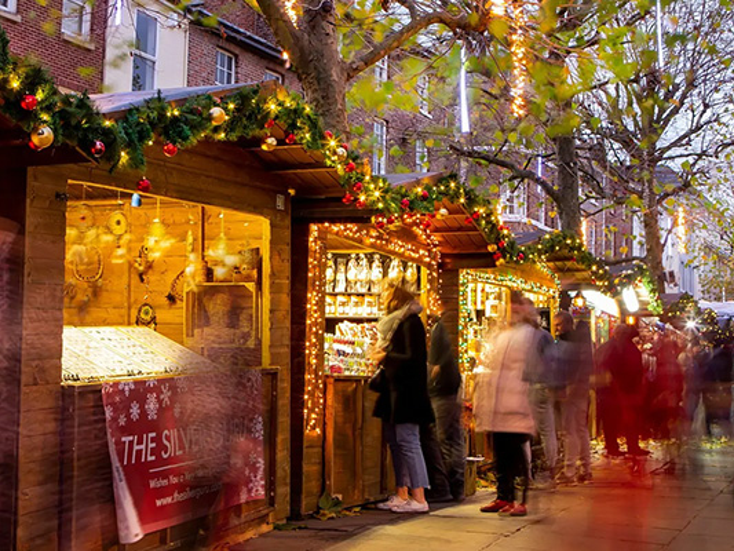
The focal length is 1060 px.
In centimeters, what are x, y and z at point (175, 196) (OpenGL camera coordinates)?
(-132, 55, -725)

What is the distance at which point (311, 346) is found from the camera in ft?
29.3

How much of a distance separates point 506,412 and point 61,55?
13.0 m

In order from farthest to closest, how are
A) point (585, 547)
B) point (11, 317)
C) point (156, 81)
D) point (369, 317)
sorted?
point (156, 81) → point (369, 317) → point (585, 547) → point (11, 317)

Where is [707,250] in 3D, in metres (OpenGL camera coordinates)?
(12.82, 0.96, -41.43)

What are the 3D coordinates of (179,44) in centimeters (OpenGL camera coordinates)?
(-386, 475, -2166)

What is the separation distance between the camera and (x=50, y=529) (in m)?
6.00

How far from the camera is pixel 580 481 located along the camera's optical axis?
12.2 meters

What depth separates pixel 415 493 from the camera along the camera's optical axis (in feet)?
30.6

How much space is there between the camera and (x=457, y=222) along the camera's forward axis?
1117 cm

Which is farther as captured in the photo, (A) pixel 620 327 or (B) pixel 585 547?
(A) pixel 620 327

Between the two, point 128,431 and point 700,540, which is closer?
point 128,431

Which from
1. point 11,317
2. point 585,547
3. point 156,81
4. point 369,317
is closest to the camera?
point 11,317

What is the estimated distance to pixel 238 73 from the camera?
2370cm

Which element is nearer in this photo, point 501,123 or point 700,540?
point 700,540

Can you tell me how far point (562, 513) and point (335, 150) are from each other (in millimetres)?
3914

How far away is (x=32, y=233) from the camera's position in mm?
5901

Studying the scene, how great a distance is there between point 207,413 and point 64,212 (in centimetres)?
190

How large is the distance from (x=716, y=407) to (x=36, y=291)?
9360mm

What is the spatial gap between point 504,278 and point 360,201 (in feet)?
23.5

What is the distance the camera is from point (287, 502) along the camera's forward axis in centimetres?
855

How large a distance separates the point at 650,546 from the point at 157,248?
4.73m

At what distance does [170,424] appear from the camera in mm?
6979
